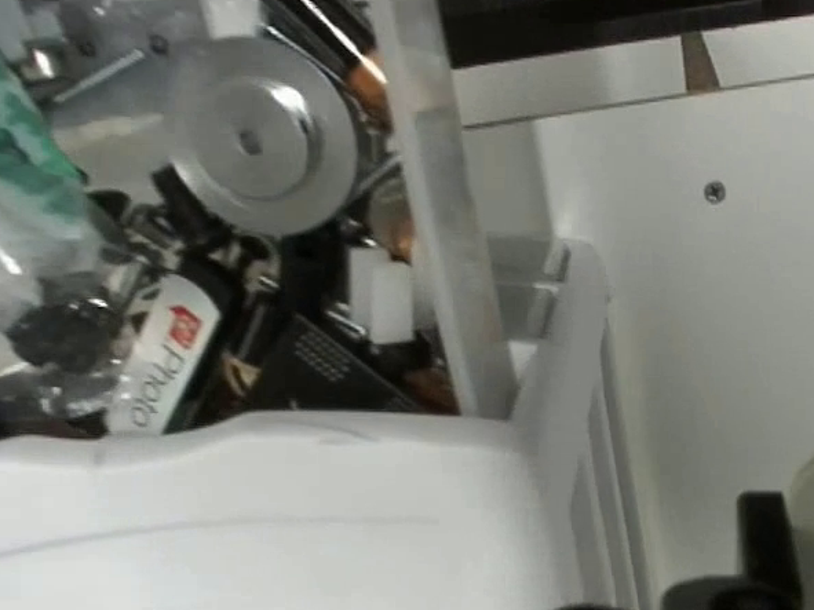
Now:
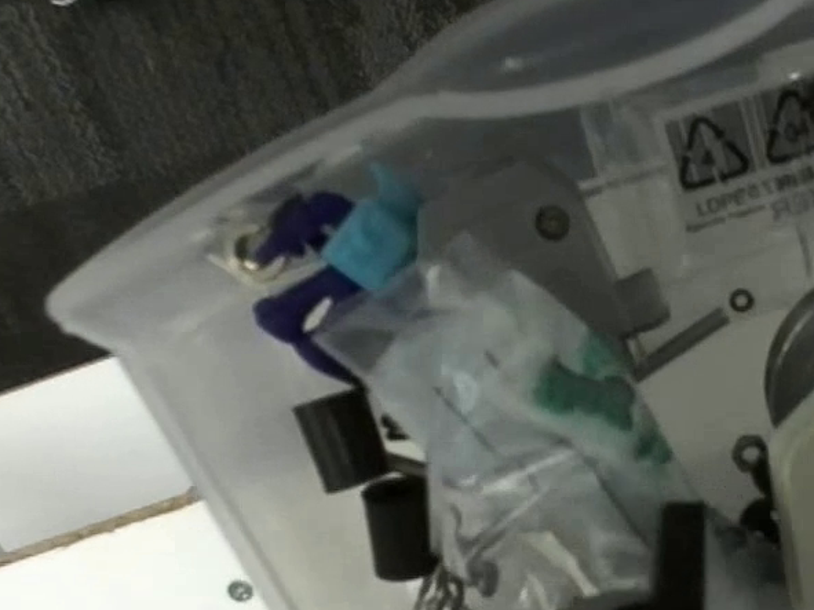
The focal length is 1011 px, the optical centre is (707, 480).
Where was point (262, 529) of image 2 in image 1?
out of view
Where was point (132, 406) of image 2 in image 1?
out of view
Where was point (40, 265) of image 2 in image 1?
out of view
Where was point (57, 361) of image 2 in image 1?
out of view
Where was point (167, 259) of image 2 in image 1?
out of view
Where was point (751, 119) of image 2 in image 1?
out of view
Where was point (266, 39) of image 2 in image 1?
out of view
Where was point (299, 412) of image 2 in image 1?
out of view
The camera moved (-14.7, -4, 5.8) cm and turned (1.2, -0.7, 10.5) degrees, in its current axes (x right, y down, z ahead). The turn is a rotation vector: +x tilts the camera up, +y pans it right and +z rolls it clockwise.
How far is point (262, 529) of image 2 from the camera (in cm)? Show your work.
Match in image 1: out of view, so can't triangulate
Estimated depth ≈ 15.4 cm
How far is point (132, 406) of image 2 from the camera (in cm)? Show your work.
Match in image 1: out of view, so can't triangulate
Estimated depth ≈ 60.0 cm
